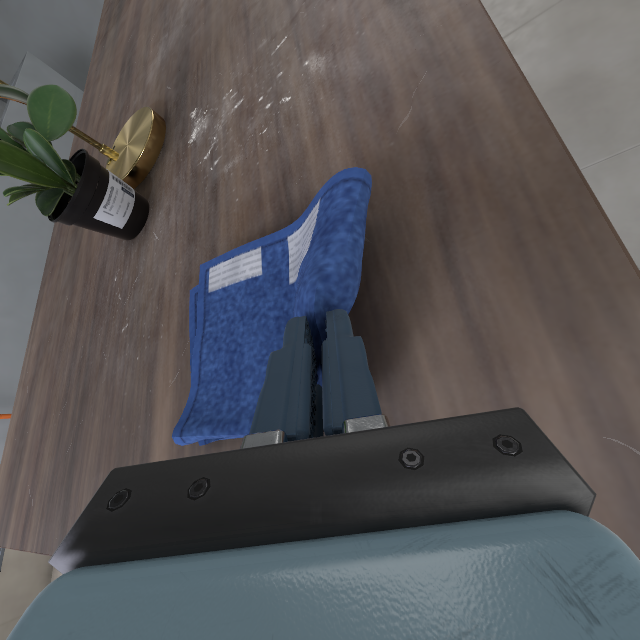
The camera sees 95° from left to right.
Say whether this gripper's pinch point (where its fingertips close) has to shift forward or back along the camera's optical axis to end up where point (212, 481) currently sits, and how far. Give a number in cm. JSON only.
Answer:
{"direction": "back", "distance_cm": 9.2}

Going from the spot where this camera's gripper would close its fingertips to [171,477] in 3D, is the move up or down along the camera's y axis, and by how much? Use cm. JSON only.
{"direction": "down", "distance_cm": 2.6}

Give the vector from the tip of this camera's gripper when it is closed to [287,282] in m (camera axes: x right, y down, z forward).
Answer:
(-0.024, -0.036, 0.060)

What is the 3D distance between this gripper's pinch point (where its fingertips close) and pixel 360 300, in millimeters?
60

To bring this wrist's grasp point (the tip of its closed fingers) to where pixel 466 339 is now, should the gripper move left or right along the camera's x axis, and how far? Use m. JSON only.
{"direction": "right", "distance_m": 0.080}

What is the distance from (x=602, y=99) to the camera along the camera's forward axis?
2.650ft

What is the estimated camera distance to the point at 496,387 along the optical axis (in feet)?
0.49

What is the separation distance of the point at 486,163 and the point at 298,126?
183mm

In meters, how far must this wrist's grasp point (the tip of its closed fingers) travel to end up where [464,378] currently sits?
0.08

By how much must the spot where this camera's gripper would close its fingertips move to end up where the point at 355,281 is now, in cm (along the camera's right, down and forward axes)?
(1.8, -2.9, 0.5)

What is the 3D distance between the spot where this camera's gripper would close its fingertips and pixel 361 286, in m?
0.07

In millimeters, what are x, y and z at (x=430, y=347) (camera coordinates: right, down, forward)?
(64, 16, 170)

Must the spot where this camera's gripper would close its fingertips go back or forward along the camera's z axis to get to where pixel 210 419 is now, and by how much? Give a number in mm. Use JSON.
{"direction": "forward", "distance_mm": 60}

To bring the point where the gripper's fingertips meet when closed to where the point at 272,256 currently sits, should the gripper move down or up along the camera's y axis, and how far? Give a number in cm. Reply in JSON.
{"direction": "up", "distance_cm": 5.8}

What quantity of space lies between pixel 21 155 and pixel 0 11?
3682 mm

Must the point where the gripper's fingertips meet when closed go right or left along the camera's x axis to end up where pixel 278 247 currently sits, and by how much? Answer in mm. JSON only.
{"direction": "left", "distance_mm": 33}

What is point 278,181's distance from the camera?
0.28 meters

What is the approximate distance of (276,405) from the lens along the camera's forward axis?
9.1cm

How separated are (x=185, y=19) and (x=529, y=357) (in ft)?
2.44

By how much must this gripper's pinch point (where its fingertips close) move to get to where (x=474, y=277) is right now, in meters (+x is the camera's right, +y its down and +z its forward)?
(0.087, -0.033, 0.013)
